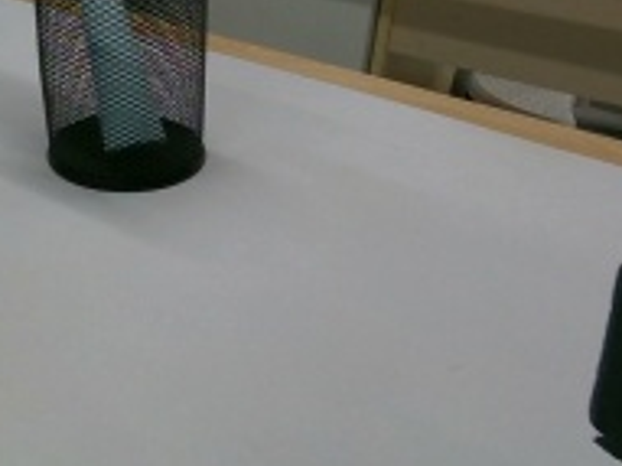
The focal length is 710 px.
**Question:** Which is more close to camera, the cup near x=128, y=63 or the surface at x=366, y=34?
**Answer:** Of the cup near x=128, y=63 and the surface at x=366, y=34, the one in front from the camera's view is the cup near x=128, y=63.

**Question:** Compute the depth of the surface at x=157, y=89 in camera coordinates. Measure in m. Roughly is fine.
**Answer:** In camera coordinates, the surface at x=157, y=89 has a depth of 0.32 m.

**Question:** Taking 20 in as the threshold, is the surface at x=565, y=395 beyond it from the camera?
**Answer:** No.

